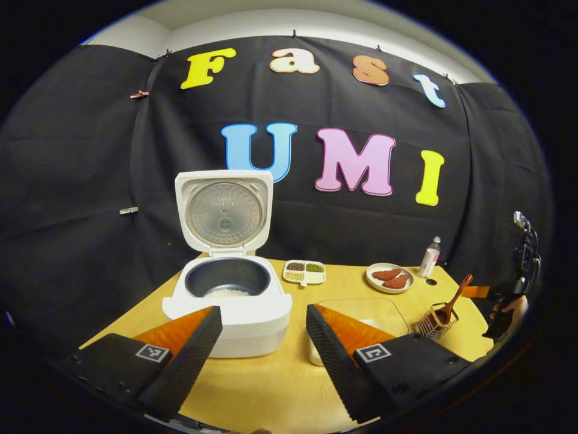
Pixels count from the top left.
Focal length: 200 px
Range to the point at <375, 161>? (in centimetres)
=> 72.9 centimetres
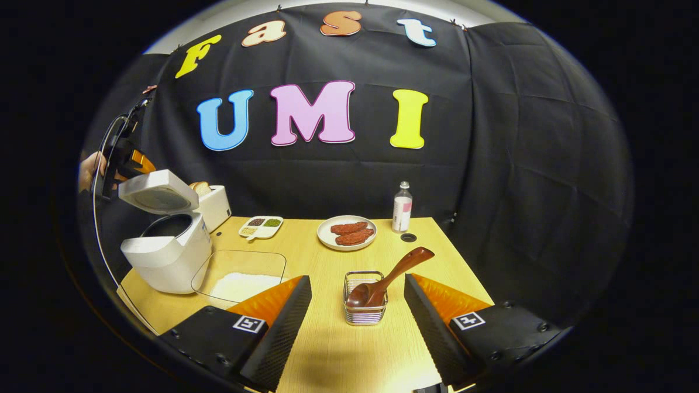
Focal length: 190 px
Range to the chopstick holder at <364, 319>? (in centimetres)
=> 27.5 centimetres
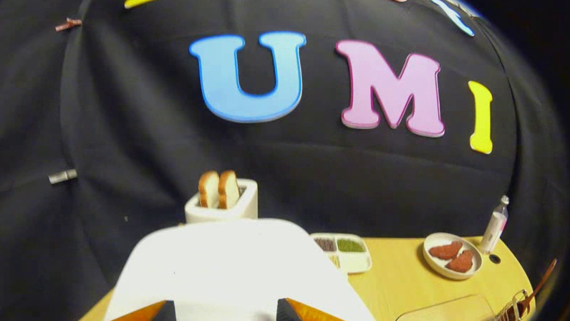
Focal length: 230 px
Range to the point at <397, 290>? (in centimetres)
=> 37.0 centimetres
